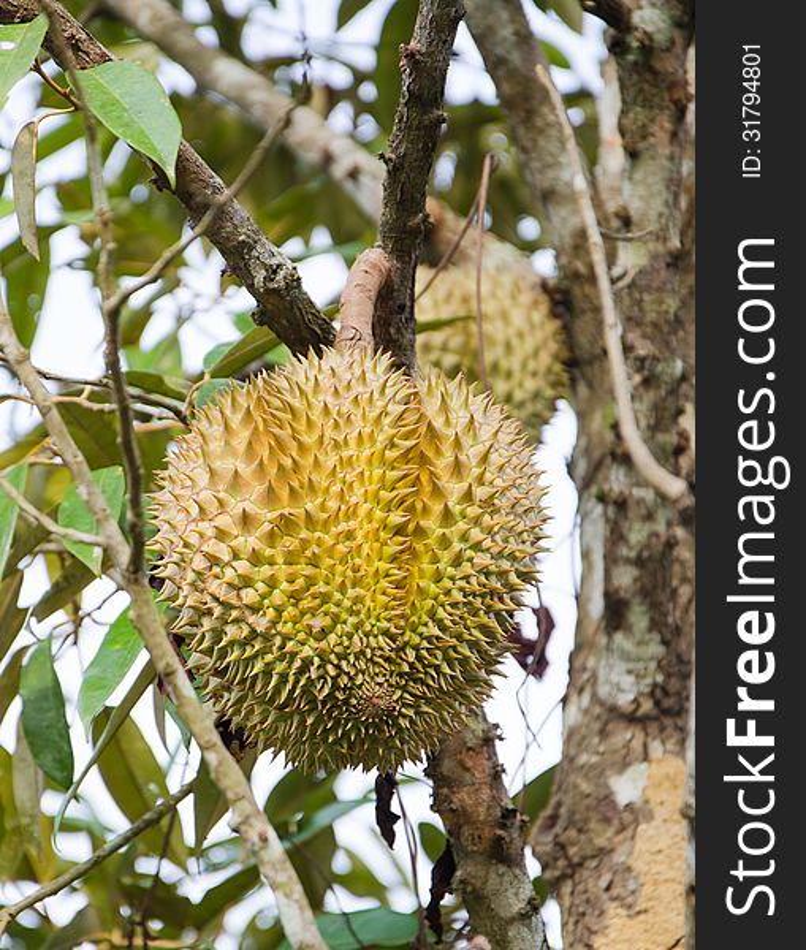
**Question:** depth of the durian fruit @ (349,556)
In centimetres, please.
**Answer:** 95.8

**Question:** depth of the dried twig @ (479,269)
In centimetres, please.
**Answer:** 125.4

**Question:** depth of the durian stem @ (361,298)
In centimetres, please.
**Answer:** 104.1

